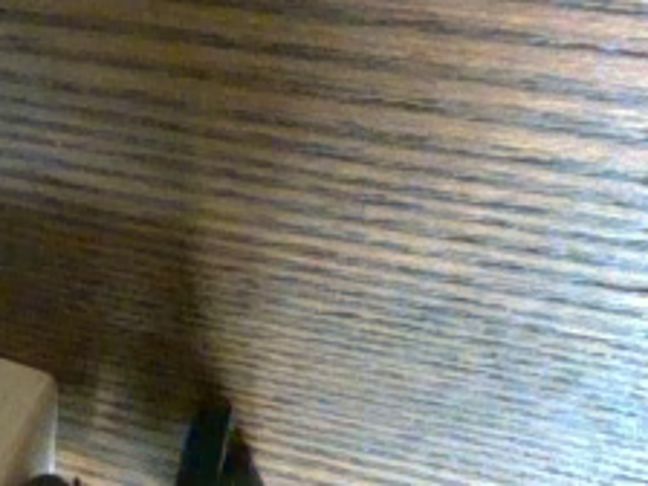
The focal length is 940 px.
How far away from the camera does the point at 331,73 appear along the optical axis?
0.073 metres

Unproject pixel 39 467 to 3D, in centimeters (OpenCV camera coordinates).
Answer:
(-2.9, 2.3, 9.4)

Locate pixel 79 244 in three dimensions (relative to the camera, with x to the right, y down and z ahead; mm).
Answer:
(-22, 0, 84)

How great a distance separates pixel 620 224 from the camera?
7.8 centimetres

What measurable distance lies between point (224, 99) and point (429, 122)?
16 mm

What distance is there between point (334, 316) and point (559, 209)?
0.067 ft

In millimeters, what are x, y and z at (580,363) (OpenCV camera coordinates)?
(20, 10, 86)

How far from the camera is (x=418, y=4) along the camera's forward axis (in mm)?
69

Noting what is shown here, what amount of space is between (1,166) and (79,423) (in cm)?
3.1

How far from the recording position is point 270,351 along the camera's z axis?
89 mm

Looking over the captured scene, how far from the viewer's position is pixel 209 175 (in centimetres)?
7.9

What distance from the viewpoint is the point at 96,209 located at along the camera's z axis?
0.268ft

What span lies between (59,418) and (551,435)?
0.047 metres

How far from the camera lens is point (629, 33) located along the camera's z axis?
0.227 feet

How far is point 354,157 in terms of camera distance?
0.076 m

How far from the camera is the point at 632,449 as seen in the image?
90 millimetres

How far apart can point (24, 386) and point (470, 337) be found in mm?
42

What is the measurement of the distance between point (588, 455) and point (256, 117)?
0.043 meters
